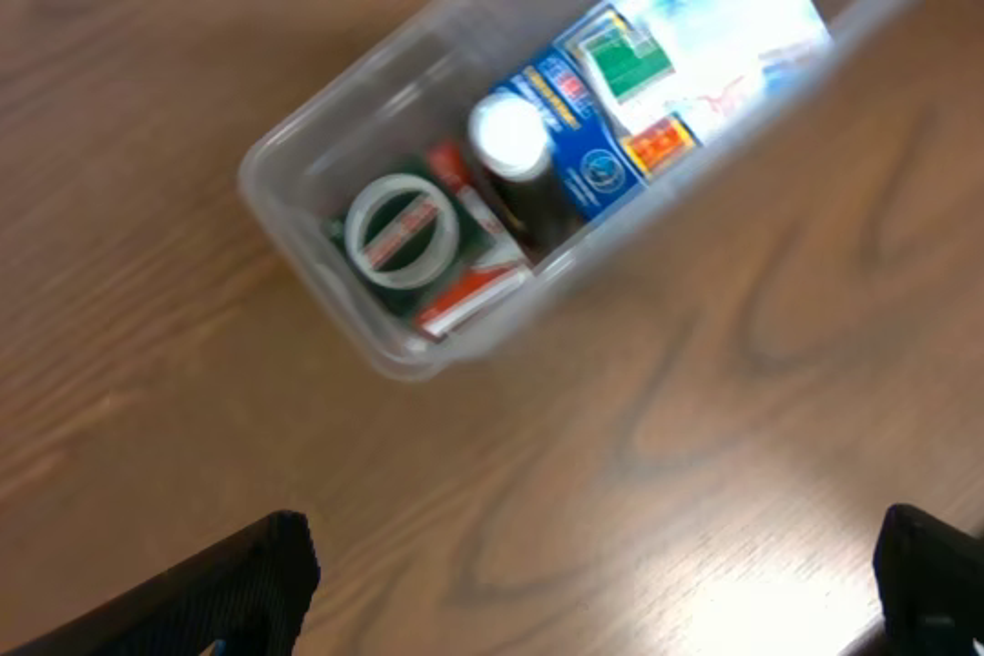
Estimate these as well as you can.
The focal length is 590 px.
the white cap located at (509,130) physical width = 30 mm
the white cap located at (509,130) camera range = 242 mm
